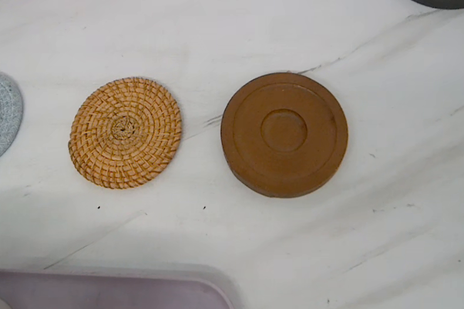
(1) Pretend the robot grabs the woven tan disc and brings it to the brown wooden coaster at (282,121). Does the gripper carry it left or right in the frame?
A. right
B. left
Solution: A
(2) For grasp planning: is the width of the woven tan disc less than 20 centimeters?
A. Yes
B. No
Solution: A
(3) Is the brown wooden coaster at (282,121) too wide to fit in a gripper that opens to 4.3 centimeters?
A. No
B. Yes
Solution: B
